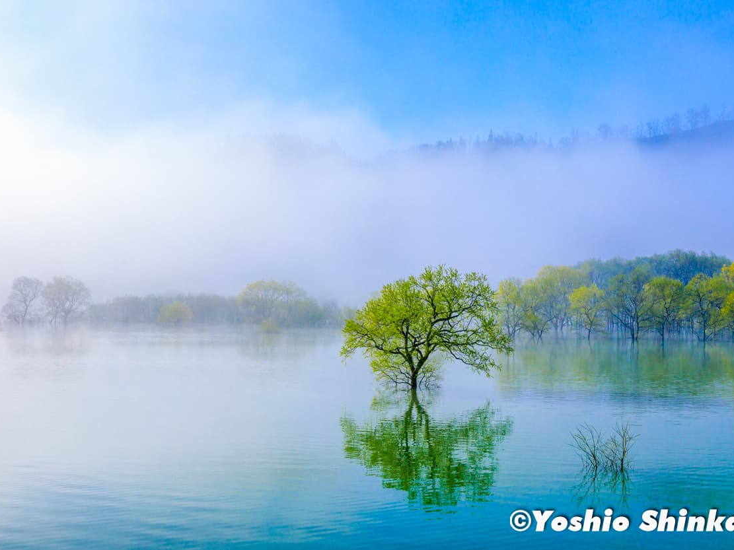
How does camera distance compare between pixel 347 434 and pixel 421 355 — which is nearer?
pixel 347 434

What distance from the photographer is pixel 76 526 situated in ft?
59.6

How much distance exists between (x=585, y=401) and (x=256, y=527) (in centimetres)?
2989

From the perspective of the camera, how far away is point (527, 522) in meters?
18.4

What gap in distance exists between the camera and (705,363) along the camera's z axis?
71148mm

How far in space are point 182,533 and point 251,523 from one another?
1.96 meters

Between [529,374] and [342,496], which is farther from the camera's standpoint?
[529,374]

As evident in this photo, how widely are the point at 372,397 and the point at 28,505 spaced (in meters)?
27.9

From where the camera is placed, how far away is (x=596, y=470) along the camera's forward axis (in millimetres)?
23559

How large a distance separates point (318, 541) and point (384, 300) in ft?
95.7

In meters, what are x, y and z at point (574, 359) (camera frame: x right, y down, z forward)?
(26.07, 10.66, 79.50)

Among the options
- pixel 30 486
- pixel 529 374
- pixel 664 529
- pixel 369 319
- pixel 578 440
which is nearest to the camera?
pixel 664 529

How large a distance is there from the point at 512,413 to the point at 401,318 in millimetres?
10477

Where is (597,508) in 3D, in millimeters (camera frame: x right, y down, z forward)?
(7119, 7208, 19533)

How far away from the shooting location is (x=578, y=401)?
4204cm

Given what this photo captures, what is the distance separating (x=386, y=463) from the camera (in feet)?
84.0

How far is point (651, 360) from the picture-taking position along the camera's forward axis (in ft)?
251

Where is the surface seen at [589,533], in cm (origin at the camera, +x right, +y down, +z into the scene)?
(626, 728, 1778)

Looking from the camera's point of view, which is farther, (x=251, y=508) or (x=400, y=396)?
(x=400, y=396)

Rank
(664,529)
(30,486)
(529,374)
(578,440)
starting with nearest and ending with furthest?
1. (664,529)
2. (30,486)
3. (578,440)
4. (529,374)

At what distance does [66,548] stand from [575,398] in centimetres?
3473

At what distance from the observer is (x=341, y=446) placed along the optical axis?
1134 inches

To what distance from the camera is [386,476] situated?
23471mm
